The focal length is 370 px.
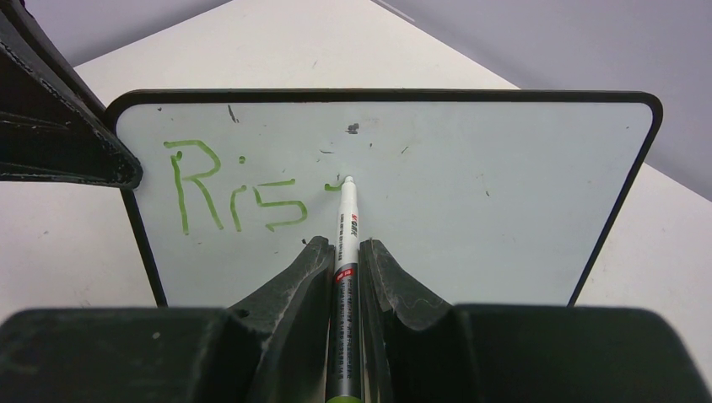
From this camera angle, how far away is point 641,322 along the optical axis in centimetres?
3.2

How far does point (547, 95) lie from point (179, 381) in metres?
0.213

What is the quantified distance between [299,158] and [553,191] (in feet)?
0.506

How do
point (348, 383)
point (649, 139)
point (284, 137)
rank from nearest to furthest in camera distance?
point (348, 383) → point (284, 137) → point (649, 139)

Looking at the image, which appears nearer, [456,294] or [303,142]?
[303,142]

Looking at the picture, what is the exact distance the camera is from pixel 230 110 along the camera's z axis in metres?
0.169

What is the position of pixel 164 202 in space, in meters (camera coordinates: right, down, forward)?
(-0.099, 0.001, 0.186)

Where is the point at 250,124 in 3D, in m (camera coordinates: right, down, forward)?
(-0.050, -0.037, 0.174)

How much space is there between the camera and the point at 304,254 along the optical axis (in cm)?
11.9

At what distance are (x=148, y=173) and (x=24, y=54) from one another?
6.4cm

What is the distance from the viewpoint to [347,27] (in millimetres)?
562

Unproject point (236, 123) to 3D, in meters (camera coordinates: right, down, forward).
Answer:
(-0.057, -0.037, 0.172)

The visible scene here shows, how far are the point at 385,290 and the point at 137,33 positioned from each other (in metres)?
0.572

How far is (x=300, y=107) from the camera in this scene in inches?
6.85

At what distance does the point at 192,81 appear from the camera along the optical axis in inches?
18.06

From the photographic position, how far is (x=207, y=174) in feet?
0.599

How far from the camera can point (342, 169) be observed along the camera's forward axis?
194 mm

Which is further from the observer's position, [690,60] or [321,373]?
[690,60]

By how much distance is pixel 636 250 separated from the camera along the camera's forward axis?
0.401 meters

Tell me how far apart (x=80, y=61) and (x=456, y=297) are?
534 mm

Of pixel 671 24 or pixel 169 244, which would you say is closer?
pixel 169 244

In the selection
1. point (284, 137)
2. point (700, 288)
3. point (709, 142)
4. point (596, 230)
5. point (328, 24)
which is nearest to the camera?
point (284, 137)

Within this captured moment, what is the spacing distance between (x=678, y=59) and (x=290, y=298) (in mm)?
533
